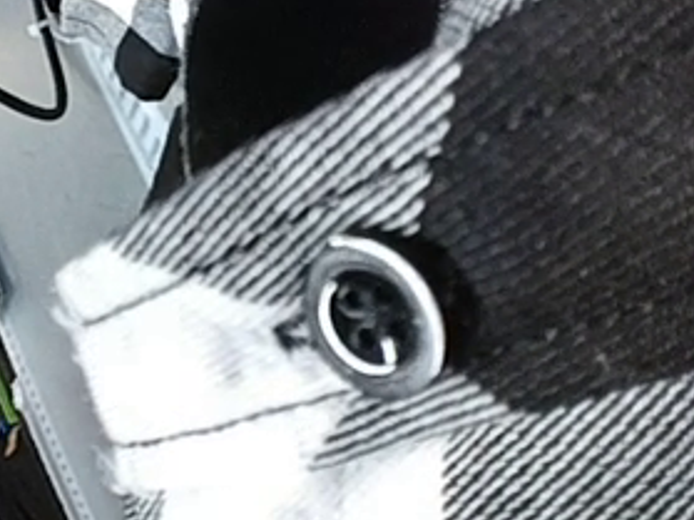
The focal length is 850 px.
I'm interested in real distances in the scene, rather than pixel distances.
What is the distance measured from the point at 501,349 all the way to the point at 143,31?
0.907 feet

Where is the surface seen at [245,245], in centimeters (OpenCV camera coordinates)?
(-0.7, -0.1, 6.2)

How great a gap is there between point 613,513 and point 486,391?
1.3cm

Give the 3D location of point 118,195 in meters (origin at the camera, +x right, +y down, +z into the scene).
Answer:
(-0.113, -0.032, 0.409)

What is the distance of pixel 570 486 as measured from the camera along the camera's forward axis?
2.22 inches

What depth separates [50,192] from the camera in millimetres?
486

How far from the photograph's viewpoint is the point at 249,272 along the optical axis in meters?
0.063

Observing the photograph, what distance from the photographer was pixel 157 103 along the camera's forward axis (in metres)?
0.349

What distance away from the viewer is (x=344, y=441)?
0.065 meters

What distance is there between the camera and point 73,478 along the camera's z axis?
0.623m

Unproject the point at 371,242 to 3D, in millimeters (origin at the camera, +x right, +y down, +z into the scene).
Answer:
(2, -1, 58)

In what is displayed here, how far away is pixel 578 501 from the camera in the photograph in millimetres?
56

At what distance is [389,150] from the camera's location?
5.6cm

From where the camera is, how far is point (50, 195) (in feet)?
1.599

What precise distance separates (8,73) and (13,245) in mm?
139

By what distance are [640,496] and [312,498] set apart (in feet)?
0.088
